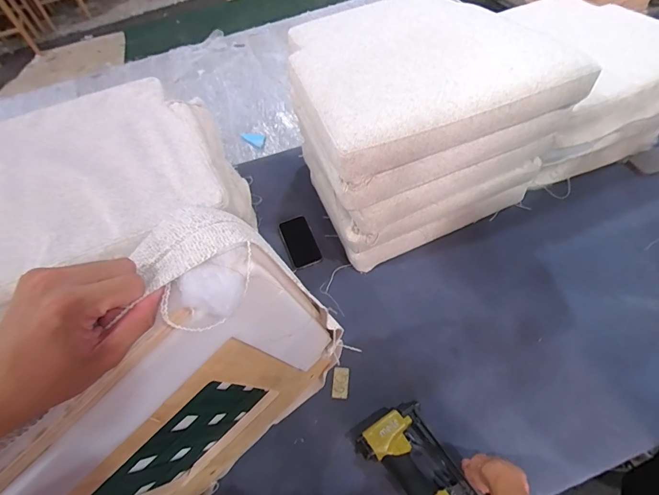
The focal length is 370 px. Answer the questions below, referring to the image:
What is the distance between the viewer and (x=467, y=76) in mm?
650

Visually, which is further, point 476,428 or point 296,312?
point 476,428

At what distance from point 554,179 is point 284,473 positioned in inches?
39.93

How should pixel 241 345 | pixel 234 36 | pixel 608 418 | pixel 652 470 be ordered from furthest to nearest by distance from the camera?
pixel 234 36, pixel 652 470, pixel 608 418, pixel 241 345

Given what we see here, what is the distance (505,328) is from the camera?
80.8cm

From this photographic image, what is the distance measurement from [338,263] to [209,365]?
0.619m

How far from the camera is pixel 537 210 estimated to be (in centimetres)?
100.3

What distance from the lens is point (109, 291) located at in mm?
248

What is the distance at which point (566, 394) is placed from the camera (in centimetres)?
72.9

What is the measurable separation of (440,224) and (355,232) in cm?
25.2

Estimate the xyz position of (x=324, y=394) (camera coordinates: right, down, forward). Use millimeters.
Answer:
(-10, 303, 770)

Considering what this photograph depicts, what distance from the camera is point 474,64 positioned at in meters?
0.672

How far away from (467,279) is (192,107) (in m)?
0.757

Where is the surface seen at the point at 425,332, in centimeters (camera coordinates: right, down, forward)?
(21.2, 18.6, 82.4)

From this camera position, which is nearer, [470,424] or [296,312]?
[296,312]

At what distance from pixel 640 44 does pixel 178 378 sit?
4.278 feet

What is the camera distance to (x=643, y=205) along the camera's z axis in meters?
1.012

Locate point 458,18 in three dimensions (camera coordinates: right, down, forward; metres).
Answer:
(0.279, -0.495, 0.809)

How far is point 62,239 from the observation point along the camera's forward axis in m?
0.656

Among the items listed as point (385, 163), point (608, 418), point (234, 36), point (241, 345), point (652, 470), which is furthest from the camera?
point (234, 36)

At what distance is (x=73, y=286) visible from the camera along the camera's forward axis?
23.9 cm

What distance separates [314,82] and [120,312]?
582 millimetres

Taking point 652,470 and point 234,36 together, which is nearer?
point 652,470
